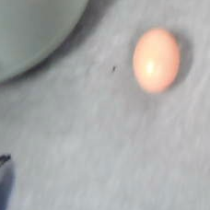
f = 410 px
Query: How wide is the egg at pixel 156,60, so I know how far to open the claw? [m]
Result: 0.043 metres
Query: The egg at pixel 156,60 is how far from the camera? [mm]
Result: 363 millimetres
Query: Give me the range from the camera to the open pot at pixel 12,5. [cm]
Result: 33.2 centimetres
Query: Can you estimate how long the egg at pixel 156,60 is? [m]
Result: 0.060 metres
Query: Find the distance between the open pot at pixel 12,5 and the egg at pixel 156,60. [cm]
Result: 12.6 centimetres
